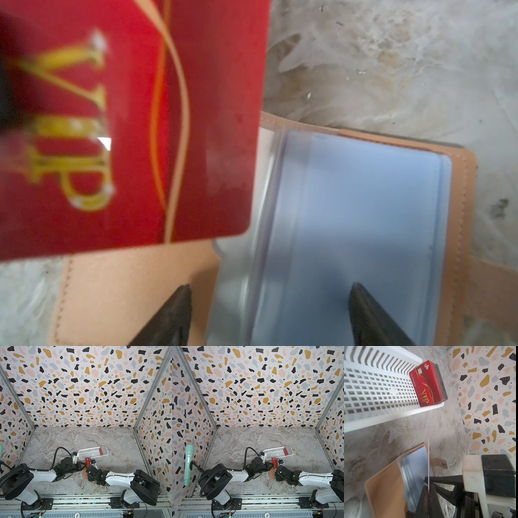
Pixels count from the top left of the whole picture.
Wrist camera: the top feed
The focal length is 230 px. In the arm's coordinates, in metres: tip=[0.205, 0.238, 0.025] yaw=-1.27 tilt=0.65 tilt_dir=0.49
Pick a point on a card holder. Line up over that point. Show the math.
Card holder: at (357, 227)
Where the gripper would land: (272, 295)
Offset right in the picture ≈ 0.035 m
Offset up in the picture ≈ 0.027 m
Picture right, in the arm's axes = (cos(yaw), sin(yaw)) = (cos(-1.27), sin(-1.27)) = (0.296, -0.955)
Picture up, in the arm's axes = (-sin(yaw), cos(yaw)) = (0.955, 0.296)
Move = offset right × picture right + offset up × picture up = 0.035 × (0.296, -0.955) + 0.027 × (0.955, 0.296) = (0.036, -0.025) m
New position = tip + move = (0.205, 0.238) + (0.036, -0.025) = (0.241, 0.213) m
Length of the move = √(0.036² + (-0.025)²) = 0.044 m
Already lined up (within 0.02 m)? 0.044 ≥ 0.02, so no
